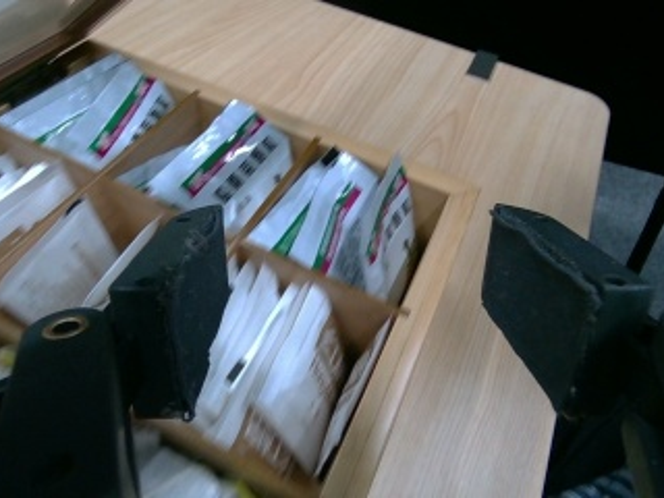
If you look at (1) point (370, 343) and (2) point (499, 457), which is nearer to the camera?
(1) point (370, 343)

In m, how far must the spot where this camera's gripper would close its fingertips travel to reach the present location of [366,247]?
0.062

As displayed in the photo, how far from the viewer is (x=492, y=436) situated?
215mm

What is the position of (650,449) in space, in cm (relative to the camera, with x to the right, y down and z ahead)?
(4.6, 2.9, 6.5)

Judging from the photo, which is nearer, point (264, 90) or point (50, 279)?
point (50, 279)

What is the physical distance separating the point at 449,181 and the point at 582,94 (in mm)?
276

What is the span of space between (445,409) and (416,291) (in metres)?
0.084

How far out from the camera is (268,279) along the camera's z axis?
0.572ft

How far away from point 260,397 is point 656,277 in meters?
1.244

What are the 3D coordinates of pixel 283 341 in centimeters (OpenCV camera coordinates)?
(-1.7, 3.3, 15.8)

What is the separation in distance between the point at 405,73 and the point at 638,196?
1.169 metres

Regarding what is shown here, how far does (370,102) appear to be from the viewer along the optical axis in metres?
0.364

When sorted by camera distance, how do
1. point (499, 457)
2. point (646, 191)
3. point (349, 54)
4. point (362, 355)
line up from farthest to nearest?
point (646, 191) > point (349, 54) > point (499, 457) > point (362, 355)

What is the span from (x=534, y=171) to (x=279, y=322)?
0.251 meters

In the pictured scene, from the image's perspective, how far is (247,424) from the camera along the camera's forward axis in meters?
0.143

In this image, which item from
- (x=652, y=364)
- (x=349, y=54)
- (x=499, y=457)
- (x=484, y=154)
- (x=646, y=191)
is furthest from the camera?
(x=646, y=191)

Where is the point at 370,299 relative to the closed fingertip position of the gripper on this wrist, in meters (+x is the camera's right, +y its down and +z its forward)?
(0.011, 0.023, 0.058)

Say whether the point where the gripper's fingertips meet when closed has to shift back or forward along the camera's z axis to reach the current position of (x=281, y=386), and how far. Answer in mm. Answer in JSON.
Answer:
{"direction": "forward", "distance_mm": 42}

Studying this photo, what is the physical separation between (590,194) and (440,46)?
0.201 m

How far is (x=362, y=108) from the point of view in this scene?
0.358 meters

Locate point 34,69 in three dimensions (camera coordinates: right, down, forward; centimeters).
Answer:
(-15.0, -9.0, 22.3)

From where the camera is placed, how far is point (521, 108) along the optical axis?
1.238 ft

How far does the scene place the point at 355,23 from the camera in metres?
0.437

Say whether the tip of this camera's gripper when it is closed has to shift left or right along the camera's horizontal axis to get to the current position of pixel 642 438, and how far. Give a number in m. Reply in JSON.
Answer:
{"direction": "right", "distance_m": 0.042}

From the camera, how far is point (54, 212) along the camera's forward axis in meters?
0.177

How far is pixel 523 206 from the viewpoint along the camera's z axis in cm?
30.8

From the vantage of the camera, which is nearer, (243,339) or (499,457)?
(243,339)
